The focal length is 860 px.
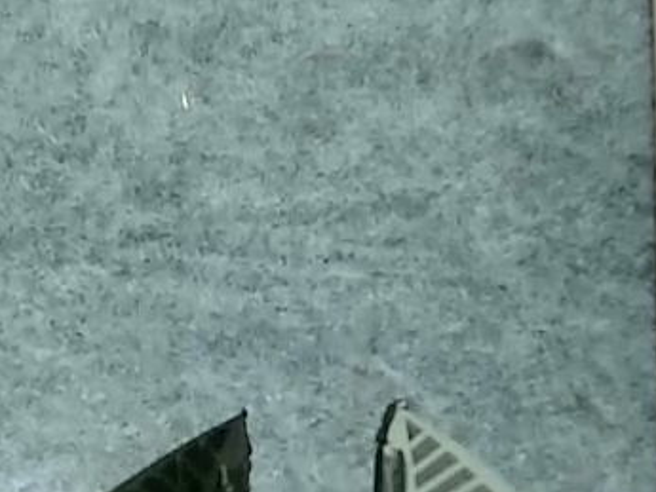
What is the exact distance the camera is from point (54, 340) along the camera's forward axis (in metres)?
0.151

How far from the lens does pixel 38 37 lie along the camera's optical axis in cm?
15.6

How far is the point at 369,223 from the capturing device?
0.508ft

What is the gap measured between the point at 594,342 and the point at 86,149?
3.81 inches

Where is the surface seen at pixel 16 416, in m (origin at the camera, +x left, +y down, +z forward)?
(0.056, 0.031, 0.149)

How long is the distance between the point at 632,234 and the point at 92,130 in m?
0.098

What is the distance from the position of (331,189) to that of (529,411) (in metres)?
0.053

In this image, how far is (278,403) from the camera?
0.151 m

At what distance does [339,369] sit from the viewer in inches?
6.00

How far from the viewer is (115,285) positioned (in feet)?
0.499

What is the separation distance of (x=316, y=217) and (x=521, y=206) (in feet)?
0.119

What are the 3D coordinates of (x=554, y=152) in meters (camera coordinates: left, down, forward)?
(-0.040, -0.016, 0.157)

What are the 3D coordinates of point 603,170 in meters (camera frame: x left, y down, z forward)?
(-0.048, -0.013, 0.157)

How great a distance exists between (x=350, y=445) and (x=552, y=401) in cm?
3.6

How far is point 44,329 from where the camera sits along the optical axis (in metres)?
0.151

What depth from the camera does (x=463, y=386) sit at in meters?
0.153

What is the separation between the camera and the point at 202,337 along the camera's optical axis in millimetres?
152

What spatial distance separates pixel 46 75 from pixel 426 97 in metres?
0.069
